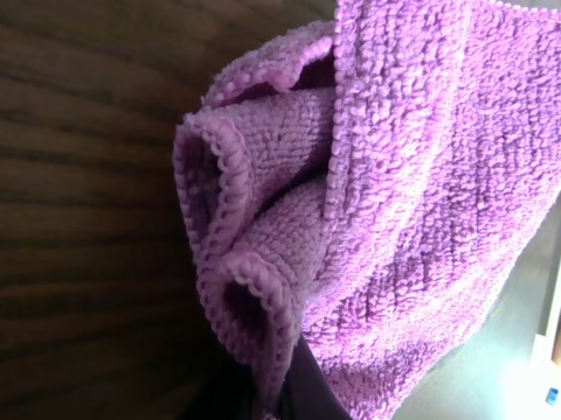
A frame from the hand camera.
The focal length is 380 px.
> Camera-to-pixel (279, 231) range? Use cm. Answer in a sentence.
Its depth is about 7.8 cm.
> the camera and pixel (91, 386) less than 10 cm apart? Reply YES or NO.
YES.
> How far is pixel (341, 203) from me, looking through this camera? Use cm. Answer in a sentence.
The depth is 8.6 cm.
